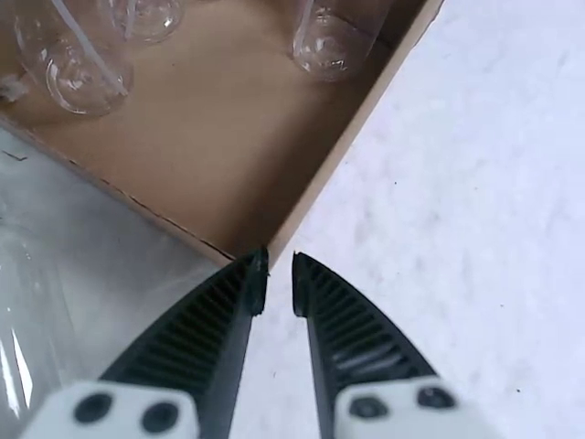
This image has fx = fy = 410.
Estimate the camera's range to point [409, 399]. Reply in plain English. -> 0.077 m from the camera.
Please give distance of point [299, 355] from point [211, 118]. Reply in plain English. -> About 0.123 m.
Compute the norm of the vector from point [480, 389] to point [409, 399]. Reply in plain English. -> That's roughly 0.138 m.
